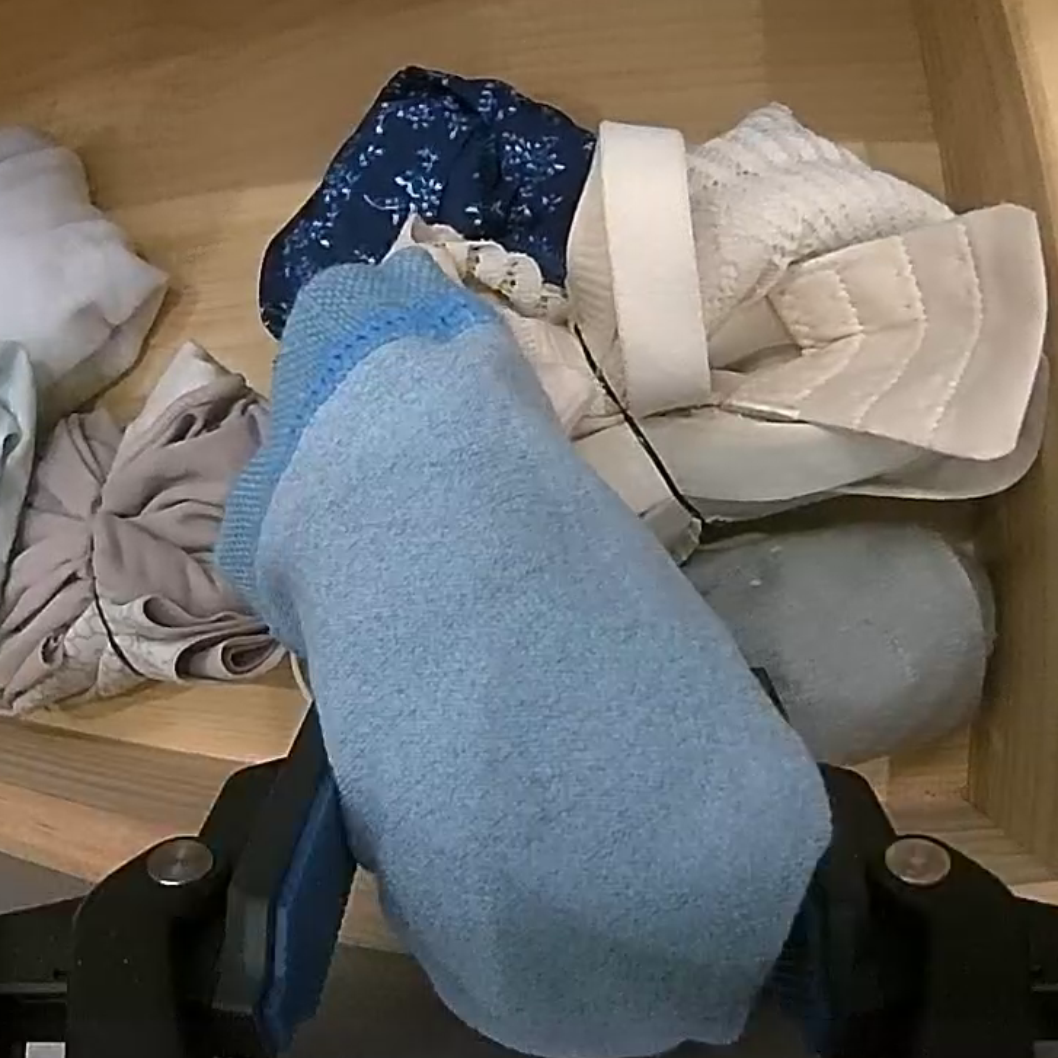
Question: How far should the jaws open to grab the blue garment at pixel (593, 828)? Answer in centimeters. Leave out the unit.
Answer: 4.6

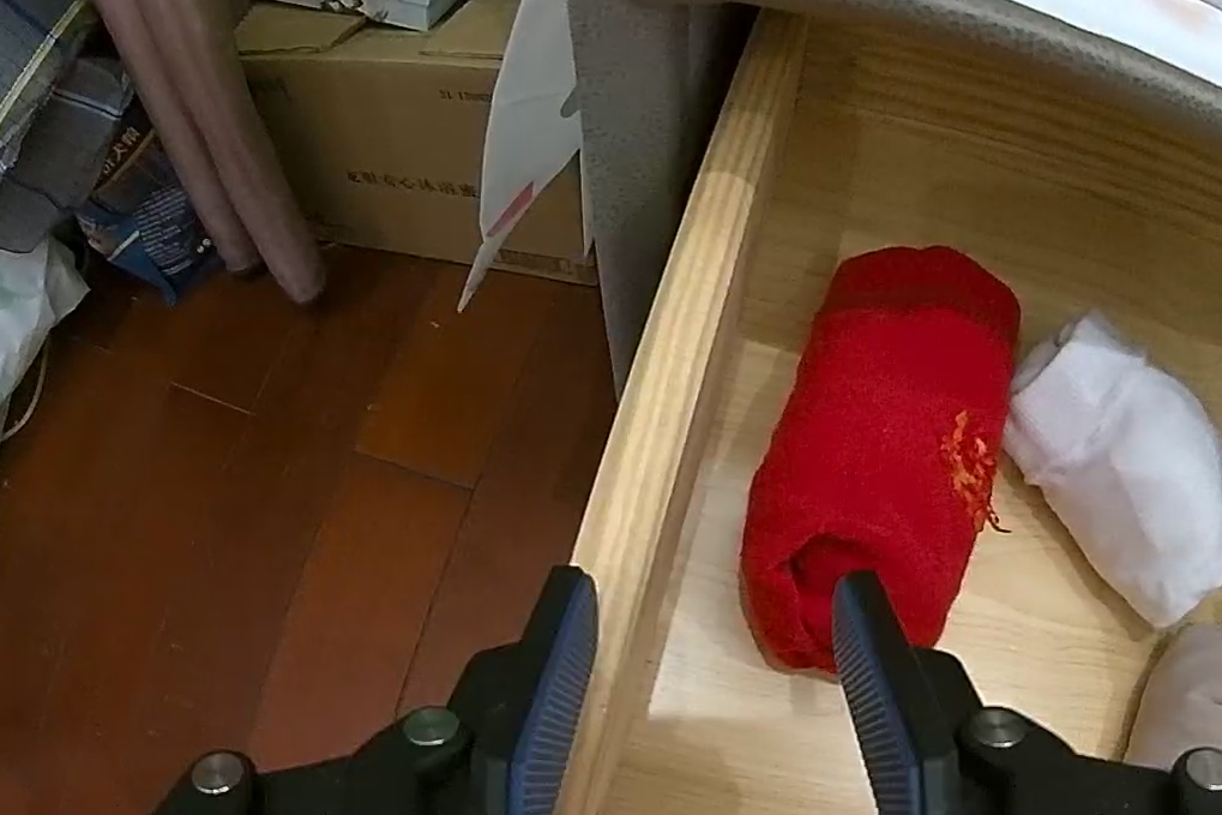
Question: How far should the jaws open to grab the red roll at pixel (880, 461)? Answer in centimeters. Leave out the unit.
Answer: 6.0

